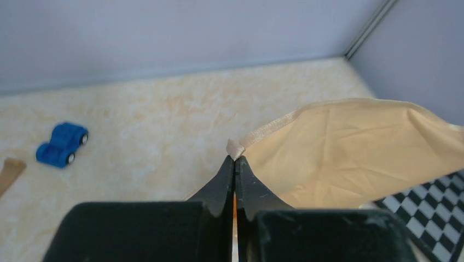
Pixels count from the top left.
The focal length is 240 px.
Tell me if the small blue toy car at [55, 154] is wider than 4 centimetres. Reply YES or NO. YES.
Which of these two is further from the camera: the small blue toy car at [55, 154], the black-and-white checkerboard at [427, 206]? The black-and-white checkerboard.
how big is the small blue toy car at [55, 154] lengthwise Approximately 9.1 centimetres.
